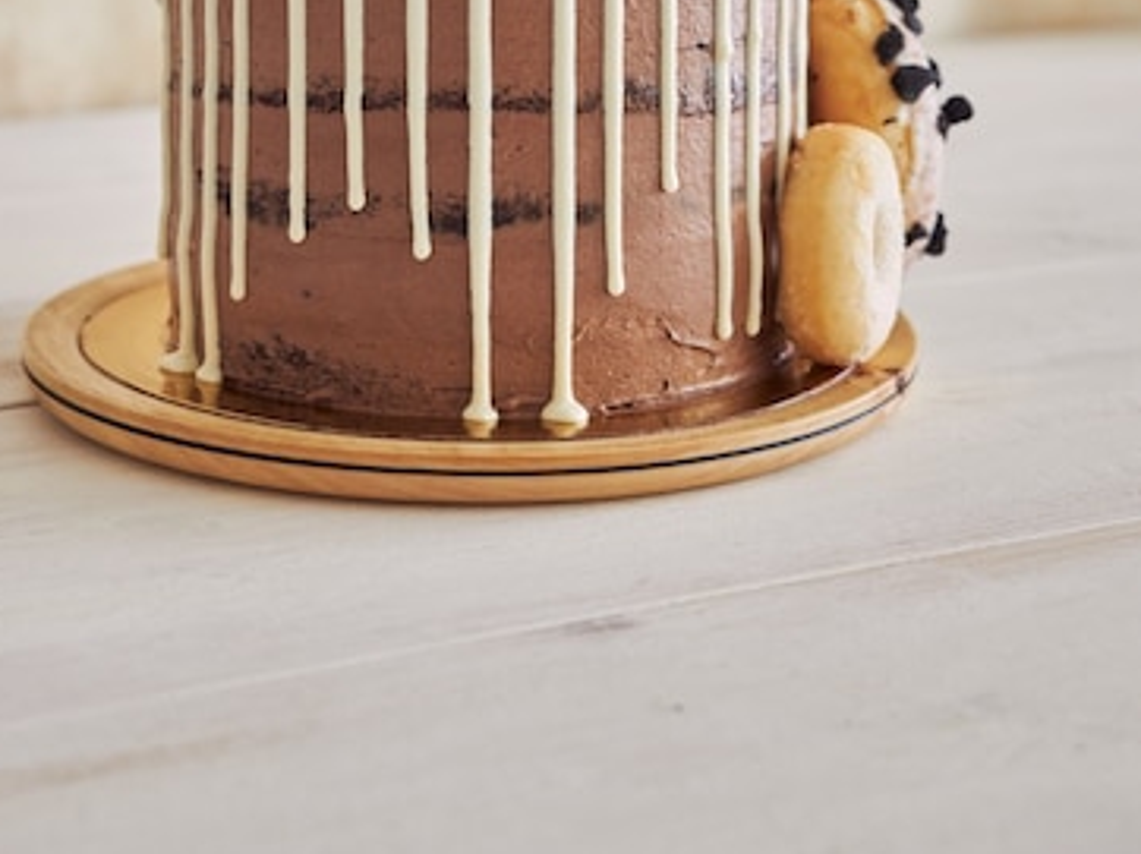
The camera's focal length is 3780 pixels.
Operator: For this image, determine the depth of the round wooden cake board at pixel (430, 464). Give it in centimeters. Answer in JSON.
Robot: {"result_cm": 81.6}
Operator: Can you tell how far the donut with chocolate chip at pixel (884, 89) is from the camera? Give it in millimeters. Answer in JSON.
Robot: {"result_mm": 915}
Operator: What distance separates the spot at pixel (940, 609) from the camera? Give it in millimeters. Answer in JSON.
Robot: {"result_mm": 762}
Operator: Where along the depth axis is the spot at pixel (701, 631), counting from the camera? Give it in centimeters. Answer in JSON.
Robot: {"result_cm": 75.2}
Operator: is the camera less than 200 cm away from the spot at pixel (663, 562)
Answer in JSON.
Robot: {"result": true}
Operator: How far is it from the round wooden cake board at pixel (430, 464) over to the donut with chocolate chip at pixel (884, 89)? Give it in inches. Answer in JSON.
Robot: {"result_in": 6.5}
